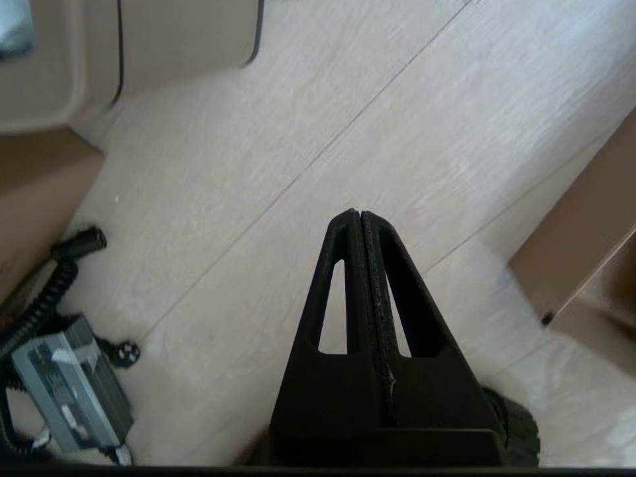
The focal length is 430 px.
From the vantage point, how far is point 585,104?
454 millimetres

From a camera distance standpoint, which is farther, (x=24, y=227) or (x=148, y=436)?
(x=148, y=436)

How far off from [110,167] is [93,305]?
0.228 meters

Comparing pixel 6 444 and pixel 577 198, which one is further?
pixel 6 444

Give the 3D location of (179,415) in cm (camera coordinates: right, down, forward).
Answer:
(-24.1, 30.4, 73.5)

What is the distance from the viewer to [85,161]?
51.2 cm

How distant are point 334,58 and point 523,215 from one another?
28.8 centimetres

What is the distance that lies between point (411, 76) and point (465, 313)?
0.318 m

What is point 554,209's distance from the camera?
0.500m

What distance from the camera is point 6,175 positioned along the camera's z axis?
40.7 centimetres

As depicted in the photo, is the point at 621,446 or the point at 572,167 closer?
the point at 572,167

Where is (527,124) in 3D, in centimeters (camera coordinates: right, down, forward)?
(22.9, -12.5, 47.1)

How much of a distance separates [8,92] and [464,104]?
16.29 inches

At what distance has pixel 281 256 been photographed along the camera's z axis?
0.583 metres

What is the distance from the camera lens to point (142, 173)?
1.825ft

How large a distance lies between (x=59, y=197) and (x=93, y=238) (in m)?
0.088

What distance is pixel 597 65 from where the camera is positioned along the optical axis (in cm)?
43.7

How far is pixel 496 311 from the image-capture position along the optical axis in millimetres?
576

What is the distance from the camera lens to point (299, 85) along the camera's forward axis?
483 millimetres

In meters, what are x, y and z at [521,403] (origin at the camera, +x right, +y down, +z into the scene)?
(0.305, 0.248, 0.639)

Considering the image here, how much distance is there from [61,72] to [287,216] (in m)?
0.378
